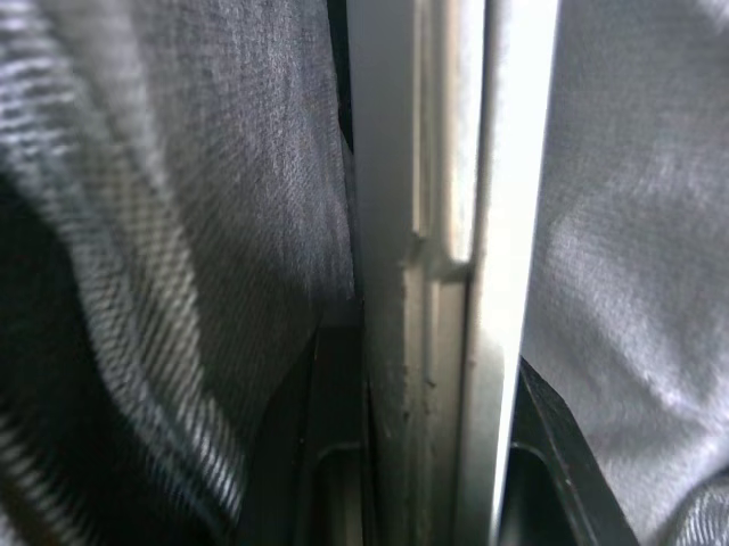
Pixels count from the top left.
### Please compute the straight-line distance between the spot at pixel x=545, y=526 and the spot at pixel x=473, y=164. In cm, please.
4.9 centimeters

### Please compute the straight-line distance between the spot at pixel x=623, y=206 and the spot at pixel x=119, y=386. In cm, please.
9.8 centimeters

### Please compute the straight-line distance between the spot at pixel x=640, y=231 and the spot at pixel x=485, y=249. In cm, please.
6.0 centimeters

### Checking: how far is the spot at pixel x=640, y=231 from my camera right now in cm?
9.4 centimeters

### From where this photo was taken, how far away is the spot at pixel x=119, y=386 in cm?
6.2 centimeters

